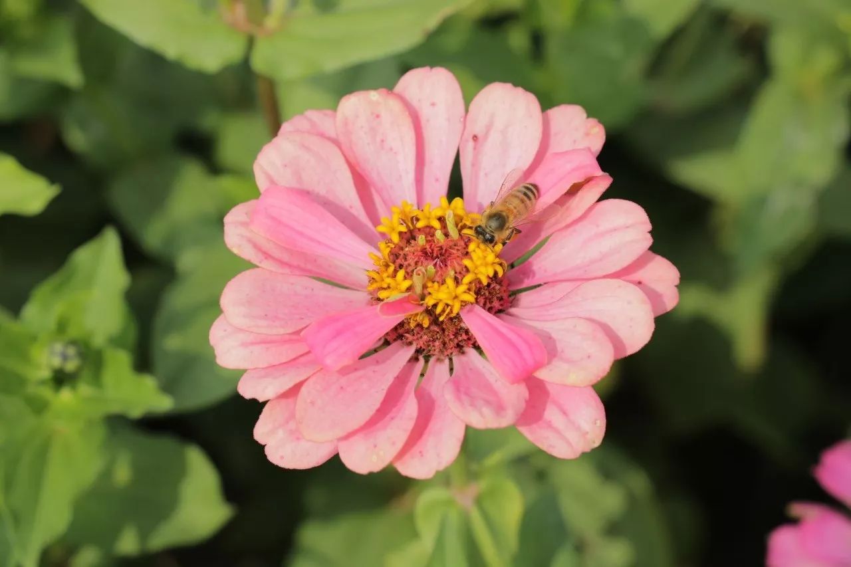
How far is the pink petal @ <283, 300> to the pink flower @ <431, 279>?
It's about 2.5 centimeters.

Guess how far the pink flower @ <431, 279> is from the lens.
Depth: 21.6 centimeters.

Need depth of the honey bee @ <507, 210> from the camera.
About 20.9 centimeters from the camera.

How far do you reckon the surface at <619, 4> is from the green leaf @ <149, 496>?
Around 13.6 centimeters, point to point.

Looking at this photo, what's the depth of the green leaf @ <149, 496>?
25.8 centimeters or so.

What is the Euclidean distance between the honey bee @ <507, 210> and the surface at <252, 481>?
Looks like 11.7 centimeters.

